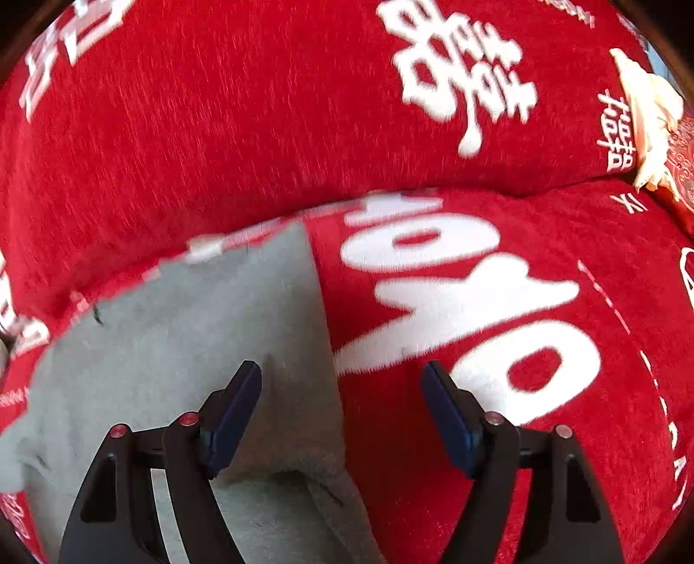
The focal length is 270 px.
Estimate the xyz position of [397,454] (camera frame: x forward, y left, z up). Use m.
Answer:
(0.112, -0.028, -0.078)

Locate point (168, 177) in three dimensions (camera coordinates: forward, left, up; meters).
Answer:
(0.154, 0.127, 0.088)

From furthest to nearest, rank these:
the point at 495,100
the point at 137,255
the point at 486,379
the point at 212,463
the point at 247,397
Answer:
the point at 137,255 > the point at 495,100 > the point at 486,379 > the point at 247,397 > the point at 212,463

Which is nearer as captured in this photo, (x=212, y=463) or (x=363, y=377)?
(x=212, y=463)

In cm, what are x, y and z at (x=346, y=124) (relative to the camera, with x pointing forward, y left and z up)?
(15.8, -0.4, 11.9)

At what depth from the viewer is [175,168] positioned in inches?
5.98

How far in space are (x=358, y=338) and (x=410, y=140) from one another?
14.9cm

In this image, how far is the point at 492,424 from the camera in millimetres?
71

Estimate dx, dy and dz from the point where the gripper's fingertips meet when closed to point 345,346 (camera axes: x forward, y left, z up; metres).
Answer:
(0.021, -0.002, 0.008)

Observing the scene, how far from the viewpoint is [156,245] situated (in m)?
0.19

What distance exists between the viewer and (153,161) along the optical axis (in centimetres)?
14.3

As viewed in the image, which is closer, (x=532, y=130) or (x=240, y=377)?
(x=240, y=377)

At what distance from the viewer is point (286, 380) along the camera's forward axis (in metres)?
0.14

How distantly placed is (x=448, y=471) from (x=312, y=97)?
234 mm

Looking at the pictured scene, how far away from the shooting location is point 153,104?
119 mm

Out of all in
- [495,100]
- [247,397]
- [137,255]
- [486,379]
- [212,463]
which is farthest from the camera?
[137,255]

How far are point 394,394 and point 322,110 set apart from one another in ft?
0.60

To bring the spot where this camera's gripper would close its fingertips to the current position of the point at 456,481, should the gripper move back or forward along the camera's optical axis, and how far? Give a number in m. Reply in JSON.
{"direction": "back", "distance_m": 0.031}

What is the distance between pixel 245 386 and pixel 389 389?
7.3 centimetres

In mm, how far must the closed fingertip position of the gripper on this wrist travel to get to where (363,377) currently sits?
16

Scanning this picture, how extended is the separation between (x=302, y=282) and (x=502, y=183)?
0.688 feet

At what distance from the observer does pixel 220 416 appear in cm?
7.9

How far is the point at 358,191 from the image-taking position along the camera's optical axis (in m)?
0.20

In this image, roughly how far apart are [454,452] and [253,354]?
0.392 feet

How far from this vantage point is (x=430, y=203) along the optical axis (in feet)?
0.70

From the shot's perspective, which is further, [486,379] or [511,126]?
[511,126]

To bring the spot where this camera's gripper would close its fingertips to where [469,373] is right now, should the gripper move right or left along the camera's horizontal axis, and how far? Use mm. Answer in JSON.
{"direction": "right", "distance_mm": 70}
